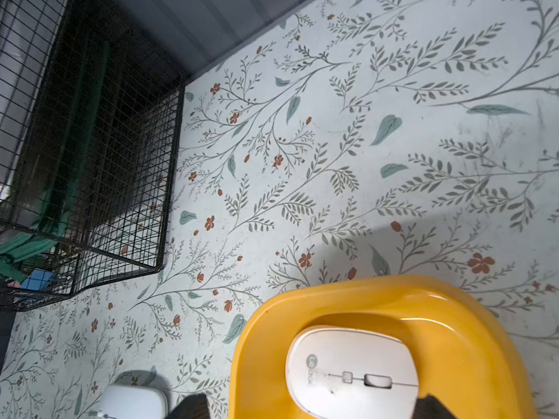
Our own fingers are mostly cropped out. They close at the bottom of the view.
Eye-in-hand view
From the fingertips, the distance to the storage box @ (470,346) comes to 13cm.
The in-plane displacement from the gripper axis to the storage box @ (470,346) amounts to 10cm to the right and 5cm down.
